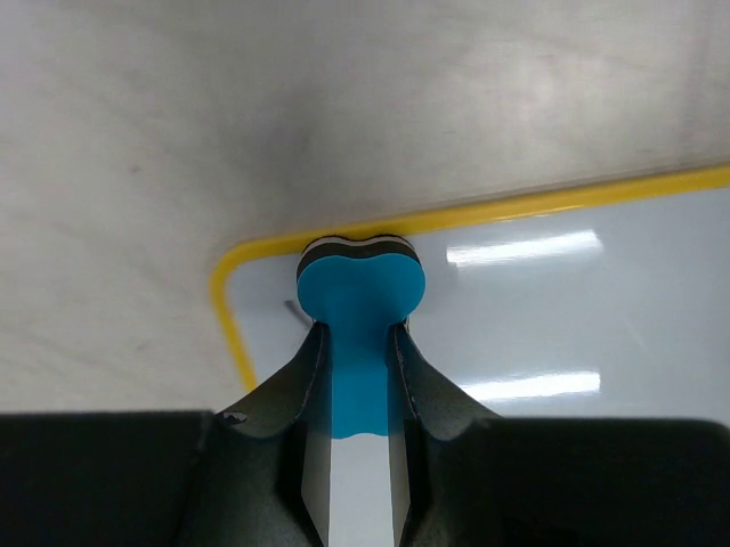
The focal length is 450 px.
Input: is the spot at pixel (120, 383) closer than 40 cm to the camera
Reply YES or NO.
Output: YES
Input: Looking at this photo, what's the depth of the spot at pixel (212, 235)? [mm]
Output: Approx. 154 mm
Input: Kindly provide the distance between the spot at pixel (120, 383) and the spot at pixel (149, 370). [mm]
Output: Approx. 17 mm
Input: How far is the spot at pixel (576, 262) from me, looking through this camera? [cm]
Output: Approx. 14.7 cm
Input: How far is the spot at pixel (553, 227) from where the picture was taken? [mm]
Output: Approx. 142 mm
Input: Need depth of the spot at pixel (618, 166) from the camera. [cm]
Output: Approx. 13.2 cm
